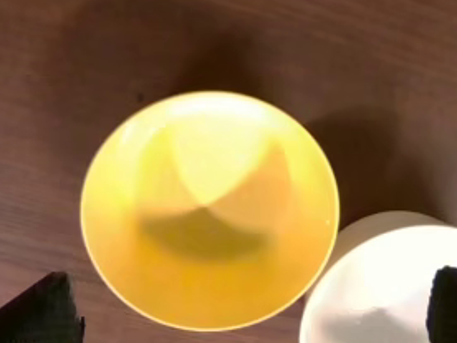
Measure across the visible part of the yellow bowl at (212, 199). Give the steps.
Real size ≈ 12.1 cm
Opposite edges: (81, 211), (338, 211)
Size in the image = 338 − 81 = 257 px
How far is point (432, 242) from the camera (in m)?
0.302
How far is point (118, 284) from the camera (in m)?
0.257
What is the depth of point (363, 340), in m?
0.319
